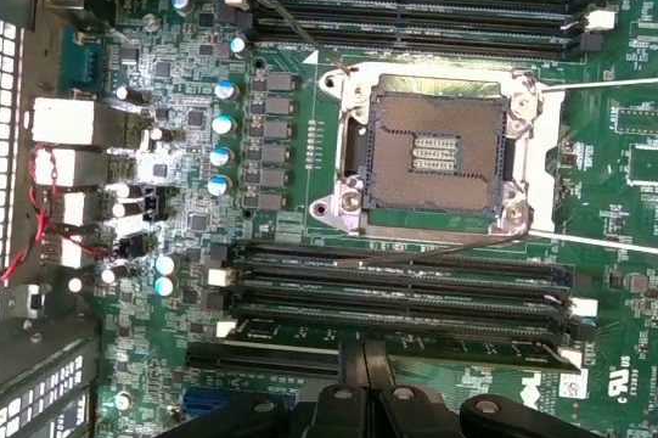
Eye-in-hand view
Determine the physical width of the CPU socket at (450, 141). Give it in millimeters. A rough figure will do. Digits only.
86
I'd like the distance from the camera to the CPU socket at (450, 141). Give it in millimeters. A rough figure will do. Digits only.
208
